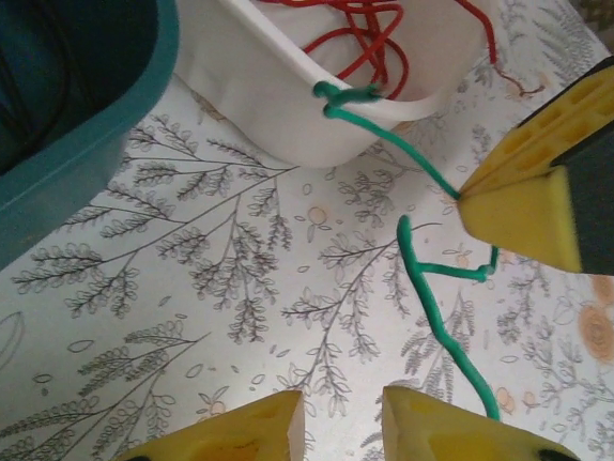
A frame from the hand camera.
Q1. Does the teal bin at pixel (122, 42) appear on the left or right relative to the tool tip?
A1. left

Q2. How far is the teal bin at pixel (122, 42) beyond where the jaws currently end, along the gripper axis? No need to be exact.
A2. approx. 8 cm

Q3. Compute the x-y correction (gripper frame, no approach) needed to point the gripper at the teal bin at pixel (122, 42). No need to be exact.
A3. left 7 cm, then up 8 cm

